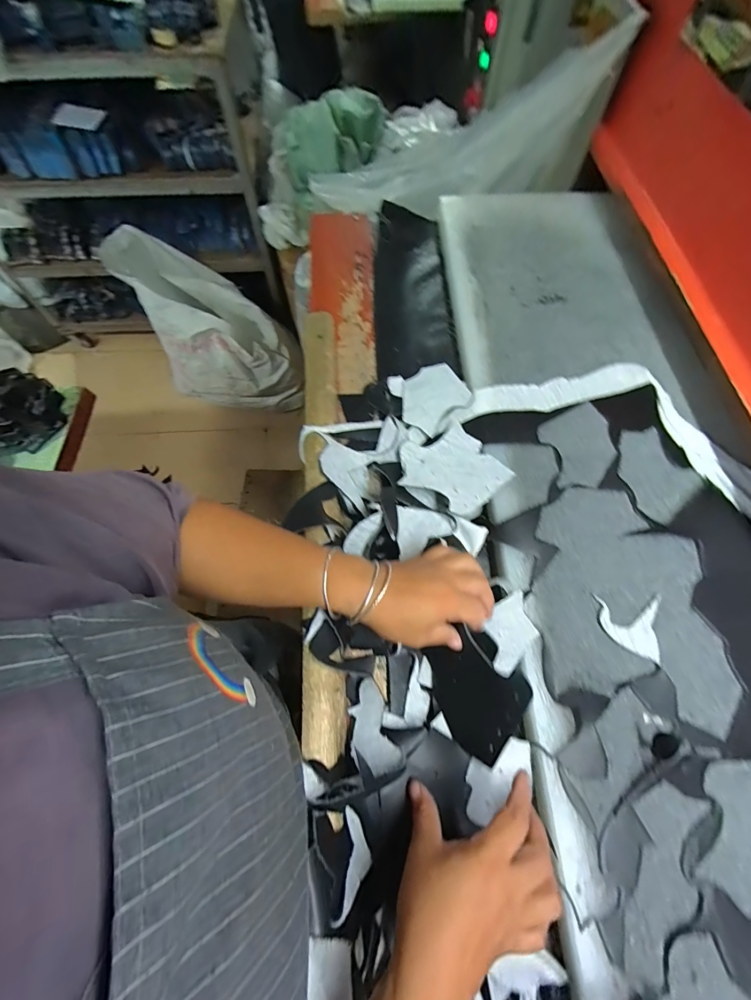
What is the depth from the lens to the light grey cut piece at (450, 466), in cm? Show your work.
Opposite edges: (405, 443), (480, 512)
True size parallel to the image plane ≈ 13.4 cm
Size in pixels = √((480 − 405)² + (512 − 443)²) = 102 px
Focal length ≈ 380 px
Depth = focal length × true size / size in pixels = 380 × 13.4 / 102 = 49.9 cm
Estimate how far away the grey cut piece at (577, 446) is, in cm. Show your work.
Opposite edges: (565, 411), (596, 487)
True size parallel to the image plane ≈ 11.1 cm
Size in pixels = √((596 − 565)² + (487 − 411)²) = 82 px
Depth = focal length × true size / size in pixels = 380 × 11.1 / 82 = 51.4 cm
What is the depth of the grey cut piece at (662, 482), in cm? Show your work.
Opposite edges: (622, 432), (686, 504)
True size parallel to the image plane ≈ 12.4 cm
Size in pixels = √((686 − 622)² + (504 − 432)²) = 96 px
Depth = focal length × true size / size in pixels = 380 × 12.4 / 96 = 49.1 cm
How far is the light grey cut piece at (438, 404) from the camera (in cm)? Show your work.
Opposite edges: (453, 371), (403, 422)
True size parallel to the image plane ≈ 10.6 cm
Size in pixels = √((453 − 403)² + (422 − 371)²) = 71 px
Depth = focal length × true size / size in pixels = 380 × 10.6 / 71 = 56.7 cm
